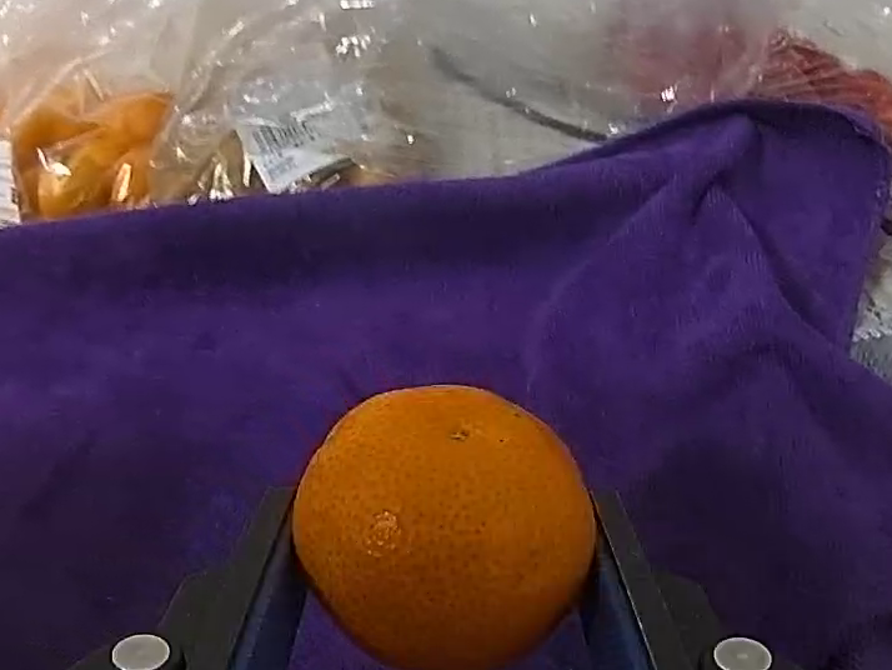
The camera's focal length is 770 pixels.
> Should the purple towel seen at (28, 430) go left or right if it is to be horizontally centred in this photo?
right
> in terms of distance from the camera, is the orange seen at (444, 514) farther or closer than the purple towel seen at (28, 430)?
closer
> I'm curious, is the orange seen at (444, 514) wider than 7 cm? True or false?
false
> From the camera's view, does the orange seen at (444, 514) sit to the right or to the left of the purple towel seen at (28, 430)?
right
